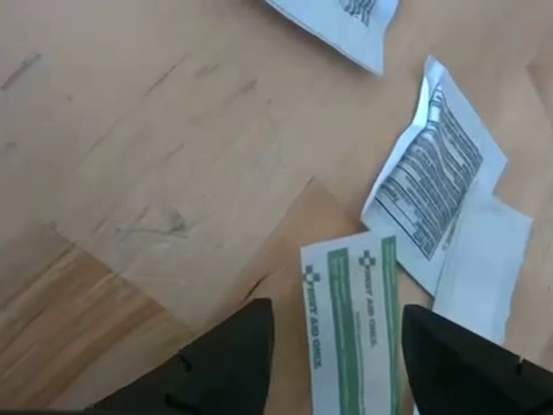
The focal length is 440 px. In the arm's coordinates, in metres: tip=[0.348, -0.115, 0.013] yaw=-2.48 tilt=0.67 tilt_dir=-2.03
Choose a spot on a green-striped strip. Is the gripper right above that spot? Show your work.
Green-striped strip: pixel (353, 351)
Going straight down, the gripper lands at: (314, 317)
Gap right in the image ~ 0.014 m
Gap up in the image ~ -0.011 m
Image right, in the arm's axes = (cos(yaw), sin(yaw)) = (cos(-2.48), sin(-2.48)) = (-0.789, -0.614)
Image up, in the arm's axes = (-sin(yaw), cos(yaw)) = (0.614, -0.789)
Move = gap right * image right + gap up * image up = 0.014 * (-0.789, -0.614) + (-0.011) * (0.614, -0.789) = (-0.018, 0.000) m
Target = tip + move = (0.348, -0.115) + (-0.018, 0.000) = (0.330, -0.115) m
Length of the move = sqrt((-0.018)**2 + 0.000**2) = 0.018 m
Lined up (within 0.02 m)? 0.018 < 0.02, so yes
